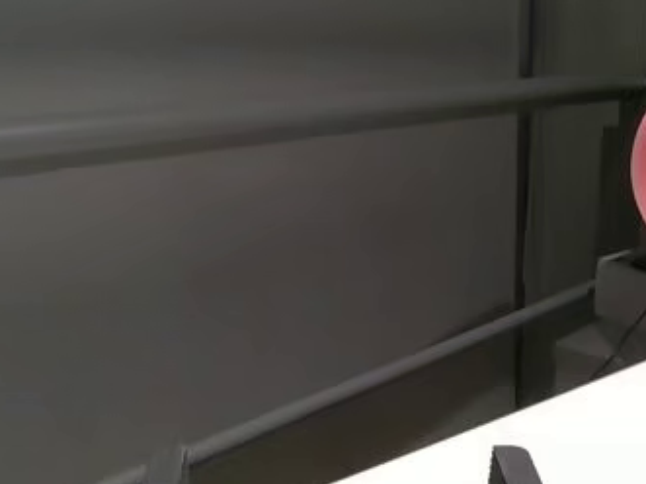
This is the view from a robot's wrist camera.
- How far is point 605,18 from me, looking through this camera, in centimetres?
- 156.7 centimetres.
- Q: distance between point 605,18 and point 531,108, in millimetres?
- 599 millimetres.
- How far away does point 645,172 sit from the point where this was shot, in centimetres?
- 26.0 centimetres.
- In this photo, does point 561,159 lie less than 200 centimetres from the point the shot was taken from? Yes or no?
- Yes.
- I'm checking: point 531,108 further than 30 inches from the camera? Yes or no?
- Yes.
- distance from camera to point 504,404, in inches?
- 62.4 inches.
